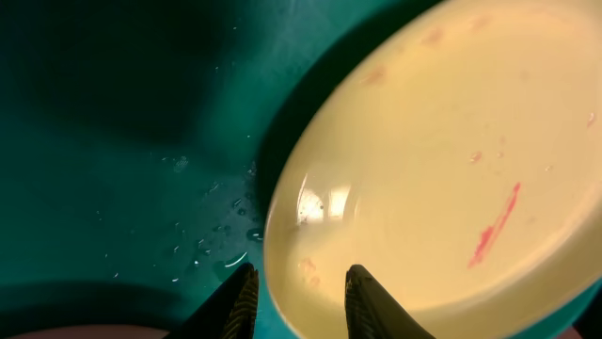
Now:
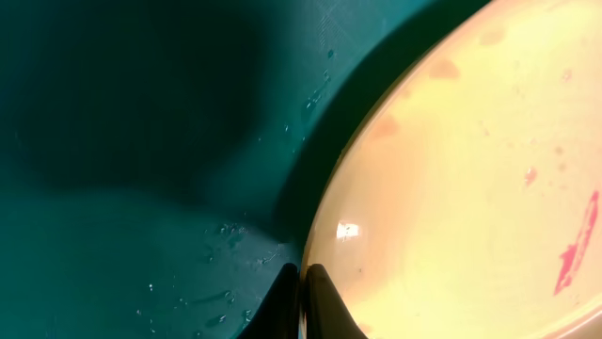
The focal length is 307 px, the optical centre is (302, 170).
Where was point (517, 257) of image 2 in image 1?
[448, 180]
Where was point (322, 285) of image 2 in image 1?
on the gripper
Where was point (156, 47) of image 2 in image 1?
out of view
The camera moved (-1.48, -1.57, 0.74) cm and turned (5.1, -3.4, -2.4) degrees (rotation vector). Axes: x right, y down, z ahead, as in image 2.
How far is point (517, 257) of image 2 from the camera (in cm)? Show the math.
Same point in image 1: (448, 180)
Lens distortion: small
Corrected for the turn = (448, 180) rotated by (-5.1, 3.4, 2.4) degrees = (471, 215)
Disparity in x = 471 - 517 = -46 px
Pixels from centre = 471 - 302 = 169 px
Depth = (focal length × move right - pixels from centre × move ahead) / disparity = (307 × (-1.48) - 169 × 0.74) / (-46) = (-454.36 - 125.06) / (-46) = -579.42 / (-46) = 12.6 cm
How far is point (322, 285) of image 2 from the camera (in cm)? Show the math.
Same point in image 1: it moves with the camera, so can't triangulate
Estimated depth ≈ 7.7 cm
